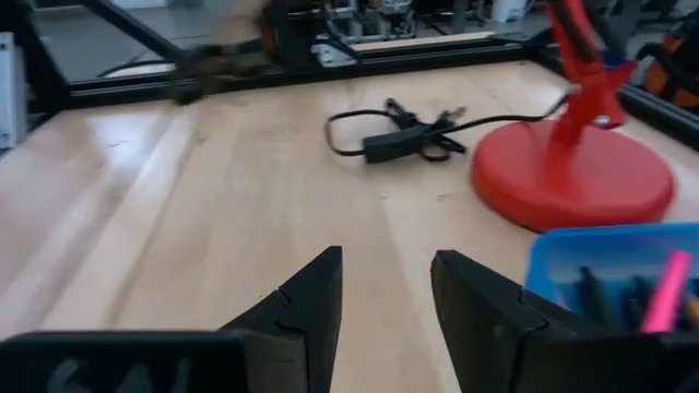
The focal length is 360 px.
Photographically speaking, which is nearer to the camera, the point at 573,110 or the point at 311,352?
the point at 311,352

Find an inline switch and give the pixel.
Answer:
[410,129]

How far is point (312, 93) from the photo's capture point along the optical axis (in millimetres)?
506

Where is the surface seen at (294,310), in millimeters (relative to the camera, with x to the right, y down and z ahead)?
(-11, 21, 66)

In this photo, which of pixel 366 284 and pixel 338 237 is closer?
pixel 366 284

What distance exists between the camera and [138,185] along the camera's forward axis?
1.134 ft

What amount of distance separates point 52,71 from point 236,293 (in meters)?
0.49

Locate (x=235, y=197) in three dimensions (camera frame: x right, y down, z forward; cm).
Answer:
(-10.5, -0.1, 31.9)

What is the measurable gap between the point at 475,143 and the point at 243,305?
271 mm

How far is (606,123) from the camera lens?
0.25 m

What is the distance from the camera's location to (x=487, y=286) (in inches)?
3.01

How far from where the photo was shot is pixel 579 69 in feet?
0.87

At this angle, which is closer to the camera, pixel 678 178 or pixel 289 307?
pixel 289 307

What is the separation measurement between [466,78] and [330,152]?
0.27 m

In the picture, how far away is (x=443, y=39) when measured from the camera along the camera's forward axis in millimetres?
666

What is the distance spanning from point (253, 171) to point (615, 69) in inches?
12.23

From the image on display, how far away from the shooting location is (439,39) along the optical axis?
2.201 feet

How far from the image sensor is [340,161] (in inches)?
14.03
